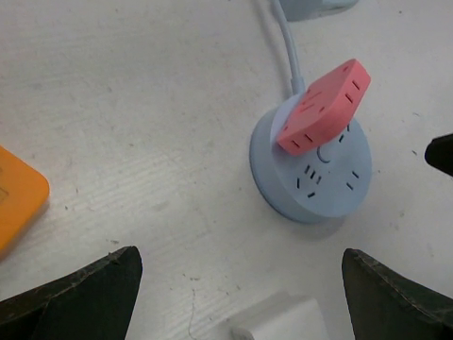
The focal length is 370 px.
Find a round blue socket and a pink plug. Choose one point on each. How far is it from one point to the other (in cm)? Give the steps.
Round blue socket: pixel (320, 185), depth ≈ 27.9 cm
Pink plug: pixel (328, 105), depth ≈ 22.2 cm
Offset across the image ≈ 4.4 cm
Depth offset = 27.9 − 22.2 = 5.7 cm
Straight-line distance = √(offset across the image² + depth offset²) = √(4.4² + 5.7²) = 7.2 cm
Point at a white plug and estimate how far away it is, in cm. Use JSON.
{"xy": [280, 334], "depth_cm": 24.0}
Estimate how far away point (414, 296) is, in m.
0.093
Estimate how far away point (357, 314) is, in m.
0.129
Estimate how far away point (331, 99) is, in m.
0.223
